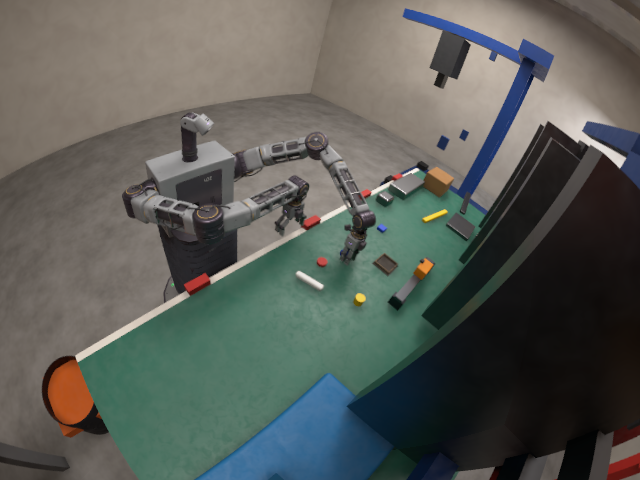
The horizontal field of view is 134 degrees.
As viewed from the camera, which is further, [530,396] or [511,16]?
[511,16]

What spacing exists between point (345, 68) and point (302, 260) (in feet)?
19.402

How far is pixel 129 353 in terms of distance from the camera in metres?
0.723

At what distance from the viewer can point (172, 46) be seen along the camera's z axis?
3.285 metres

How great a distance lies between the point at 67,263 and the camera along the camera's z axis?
171.1 centimetres

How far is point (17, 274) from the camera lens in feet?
4.636

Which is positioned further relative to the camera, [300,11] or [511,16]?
[300,11]

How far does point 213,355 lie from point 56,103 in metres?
4.609

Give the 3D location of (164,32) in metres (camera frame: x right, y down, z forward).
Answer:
(-2.515, -3.356, 3.000)

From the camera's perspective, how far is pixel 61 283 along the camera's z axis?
1.570 m

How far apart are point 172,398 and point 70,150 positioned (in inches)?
176.74

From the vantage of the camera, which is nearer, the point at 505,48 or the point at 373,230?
the point at 373,230

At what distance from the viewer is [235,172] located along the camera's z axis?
3.684ft

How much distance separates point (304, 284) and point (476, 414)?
0.830 metres

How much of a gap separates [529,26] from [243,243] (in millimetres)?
5517

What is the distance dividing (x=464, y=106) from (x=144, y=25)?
5669 millimetres

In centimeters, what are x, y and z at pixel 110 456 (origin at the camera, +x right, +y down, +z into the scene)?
(-126.4, 130.6, 91.7)

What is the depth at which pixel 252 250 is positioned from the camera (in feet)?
7.722

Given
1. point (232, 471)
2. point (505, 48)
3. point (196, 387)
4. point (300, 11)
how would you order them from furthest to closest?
1. point (300, 11)
2. point (505, 48)
3. point (196, 387)
4. point (232, 471)

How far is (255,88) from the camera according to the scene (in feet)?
17.020

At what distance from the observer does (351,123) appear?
5.270 m

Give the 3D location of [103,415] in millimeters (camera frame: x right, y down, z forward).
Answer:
(-688, 558, 543)

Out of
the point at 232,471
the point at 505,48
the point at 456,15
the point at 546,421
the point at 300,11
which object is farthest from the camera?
the point at 300,11
